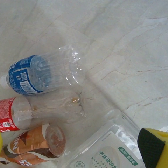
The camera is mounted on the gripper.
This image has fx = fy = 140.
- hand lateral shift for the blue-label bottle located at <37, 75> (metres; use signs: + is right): -0.047
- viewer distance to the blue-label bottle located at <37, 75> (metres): 0.208
